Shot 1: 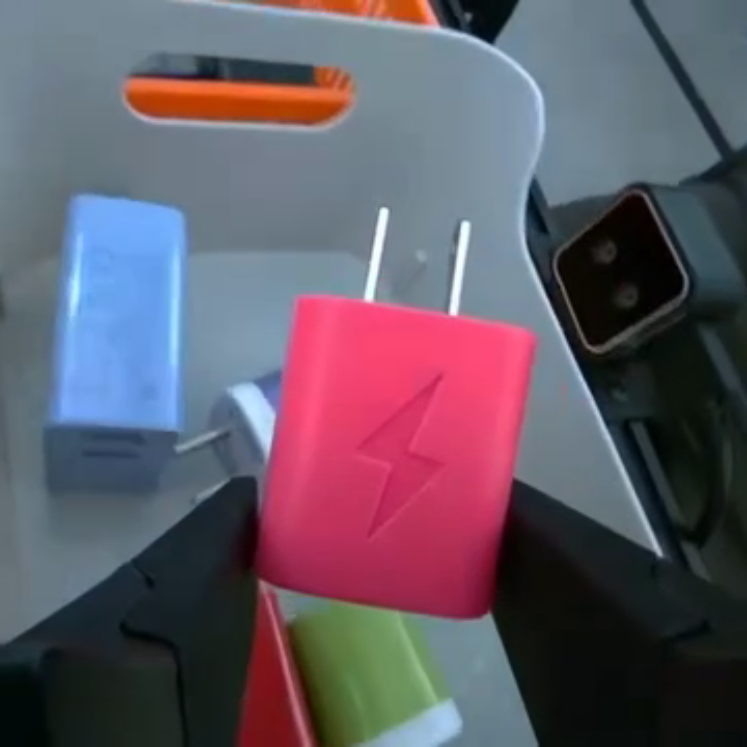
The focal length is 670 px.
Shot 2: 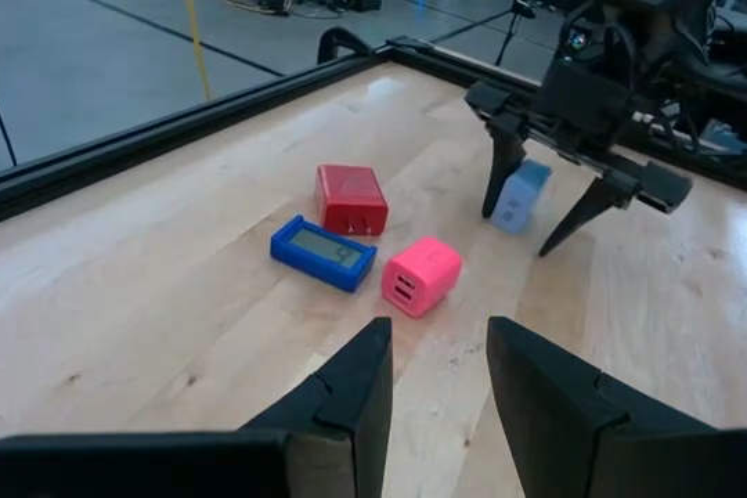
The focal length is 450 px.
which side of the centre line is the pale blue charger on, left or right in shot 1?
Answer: left
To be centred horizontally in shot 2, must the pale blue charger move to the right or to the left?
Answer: left
